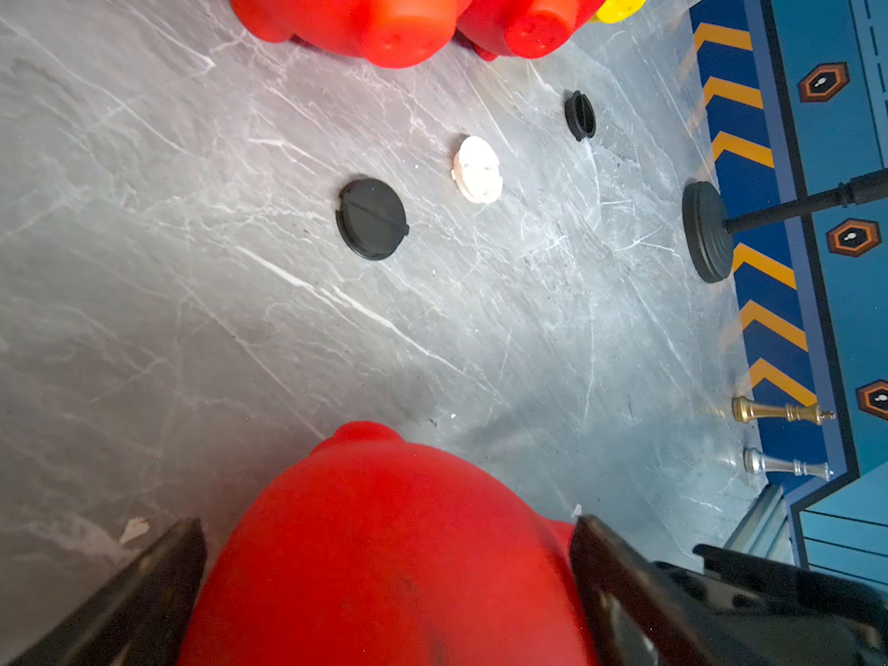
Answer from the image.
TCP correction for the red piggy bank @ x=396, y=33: right by 0 cm and up by 11 cm
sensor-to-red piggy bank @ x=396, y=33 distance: 12 cm
